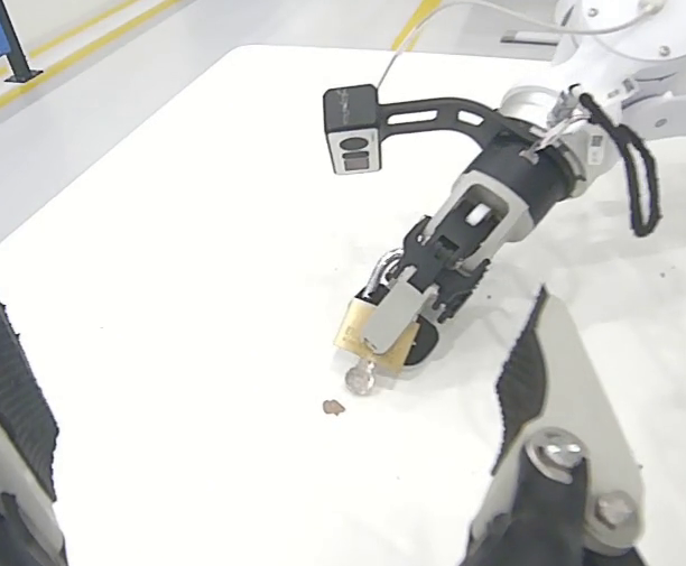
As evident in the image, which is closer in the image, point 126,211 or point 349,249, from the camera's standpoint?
point 349,249

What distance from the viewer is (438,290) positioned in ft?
1.046

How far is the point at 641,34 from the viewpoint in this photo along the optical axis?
31.2 cm

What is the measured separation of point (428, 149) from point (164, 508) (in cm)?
41.6

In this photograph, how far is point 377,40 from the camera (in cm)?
255.3

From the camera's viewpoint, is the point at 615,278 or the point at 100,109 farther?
the point at 100,109

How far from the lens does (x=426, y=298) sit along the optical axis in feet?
1.038

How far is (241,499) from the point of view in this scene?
290 mm

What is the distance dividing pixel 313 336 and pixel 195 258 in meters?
0.134

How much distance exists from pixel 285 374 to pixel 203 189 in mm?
244

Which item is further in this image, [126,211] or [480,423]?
[126,211]

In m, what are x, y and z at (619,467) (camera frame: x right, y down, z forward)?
(0.045, 0.030, 0.092)

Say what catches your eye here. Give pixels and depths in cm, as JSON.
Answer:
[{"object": "round silvery key", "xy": [362, 376], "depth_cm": 35.3}]

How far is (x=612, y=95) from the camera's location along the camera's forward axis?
310 millimetres

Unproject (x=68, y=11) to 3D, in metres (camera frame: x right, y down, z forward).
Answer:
(-1.414, -1.414, 2.584)

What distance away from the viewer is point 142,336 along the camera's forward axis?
37.9 cm

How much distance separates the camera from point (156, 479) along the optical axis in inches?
11.73

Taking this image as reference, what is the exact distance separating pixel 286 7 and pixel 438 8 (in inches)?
33.20
